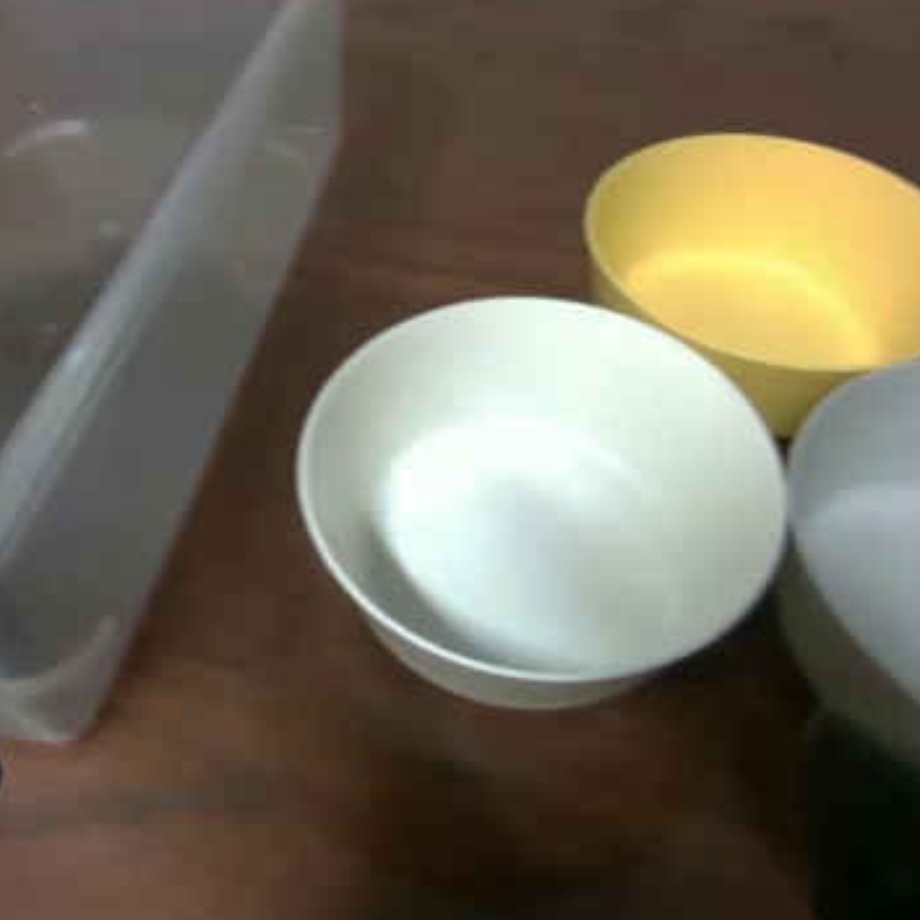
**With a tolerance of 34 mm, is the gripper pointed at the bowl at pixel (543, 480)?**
nope

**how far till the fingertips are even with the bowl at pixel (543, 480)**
16.1 cm

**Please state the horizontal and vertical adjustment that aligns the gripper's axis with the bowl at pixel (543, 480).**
right 4.8 cm and down 4.4 cm

